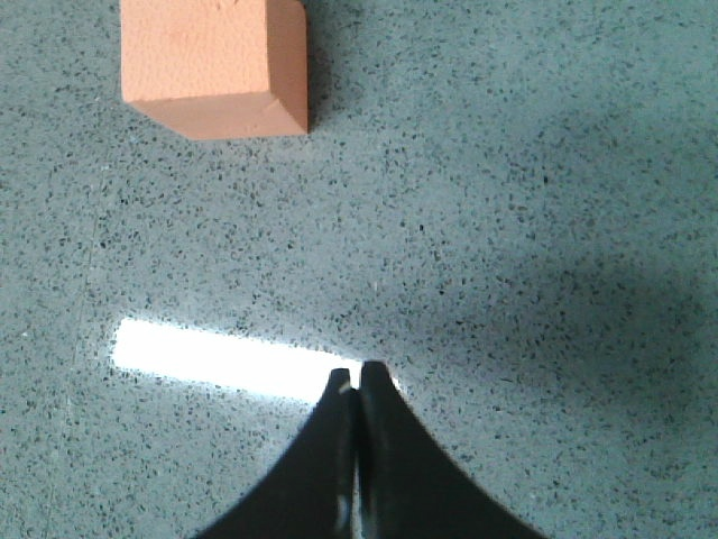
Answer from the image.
Are the camera and pixel (61, 425) separated by more than 20in? Answer yes or no.

no

If I drew a straight line from pixel (340, 186) to pixel (61, 425), how long would it be? In inches, please. Roughly is fine. Tell me briefly.

distance from pixel (340, 186) to pixel (61, 425) is roughly 7in

How far would I have to move to get from pixel (60, 43) to pixel (182, 316) in a straight line? In inches, please. Roughly is fine. Tell me briefly.

Going straight from pixel (60, 43) to pixel (182, 316) covers 6in.

Checking: how far is pixel (696, 88) from my camera right now? In inches, please. Roughly is fine. Tell me briefly.

The distance between the lens and pixel (696, 88) is 10in.

How far does the camera sit from pixel (340, 186)? In inches, please. Roughly is fine. Tell me briefly.

The distance between the lens and pixel (340, 186) is 10in.

